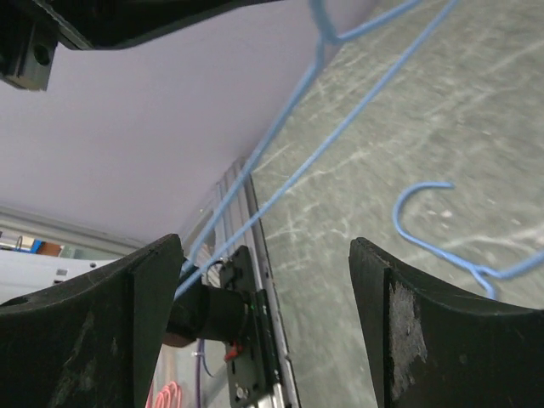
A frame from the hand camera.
Query: Compute the depth of point (x=383, y=59) in camera coordinates.
a. 23.7 cm b. 39.5 cm c. 14.3 cm
Result: b. 39.5 cm
Query: what depth is point (x=36, y=145) at
a. 14.1 cm b. 51.7 cm c. 7.4 cm d. 27.0 cm
Result: b. 51.7 cm
Query: I'd like the distance from the camera to point (x=528, y=25).
a. 26.7 cm b. 12.9 cm c. 55.3 cm d. 114.3 cm
Result: a. 26.7 cm
Query: What's the camera depth reading for point (x=336, y=302)?
a. 16.1 cm b. 32.6 cm
Result: b. 32.6 cm
Query: Need the farther of point (x=70, y=37) and point (x=493, y=21) from the camera.
a. point (x=493, y=21) b. point (x=70, y=37)
Result: a. point (x=493, y=21)
